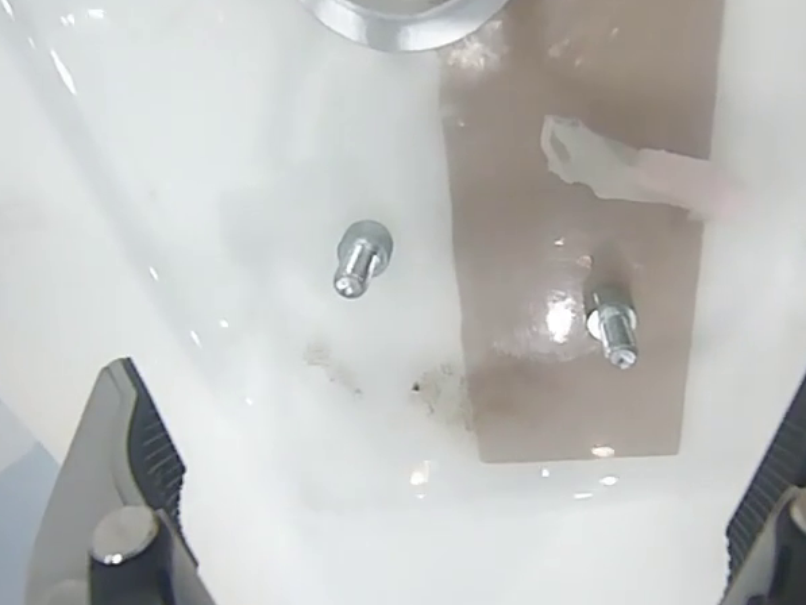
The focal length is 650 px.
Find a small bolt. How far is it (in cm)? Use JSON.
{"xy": [367, 246], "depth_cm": 15.9}
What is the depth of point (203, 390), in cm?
19.6
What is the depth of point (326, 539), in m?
0.24
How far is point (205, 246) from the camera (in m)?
0.17
